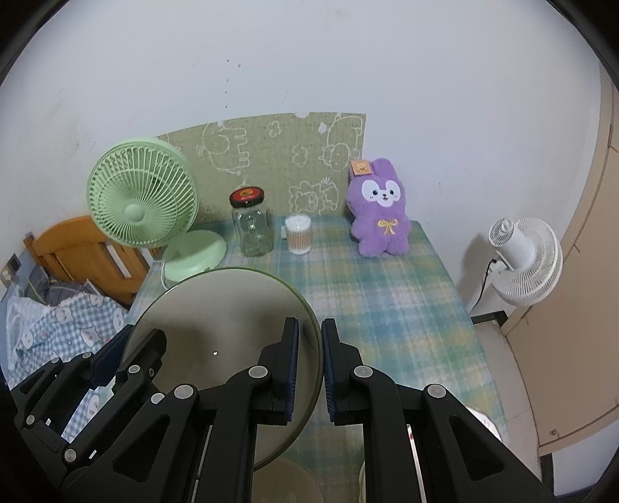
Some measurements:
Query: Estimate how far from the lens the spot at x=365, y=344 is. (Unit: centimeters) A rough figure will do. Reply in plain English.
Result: Around 37cm.
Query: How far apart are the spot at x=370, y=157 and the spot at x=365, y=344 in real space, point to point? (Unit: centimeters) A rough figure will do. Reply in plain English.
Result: I'd say 42cm.
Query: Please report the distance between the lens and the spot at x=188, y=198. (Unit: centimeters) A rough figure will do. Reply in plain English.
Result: That's 35cm.
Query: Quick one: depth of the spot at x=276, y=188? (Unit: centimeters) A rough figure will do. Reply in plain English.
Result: It's roughly 56cm from the lens.
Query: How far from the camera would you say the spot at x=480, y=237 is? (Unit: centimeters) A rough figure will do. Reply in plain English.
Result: Around 68cm.
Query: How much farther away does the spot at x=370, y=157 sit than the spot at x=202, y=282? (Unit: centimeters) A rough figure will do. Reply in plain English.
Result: About 37cm.
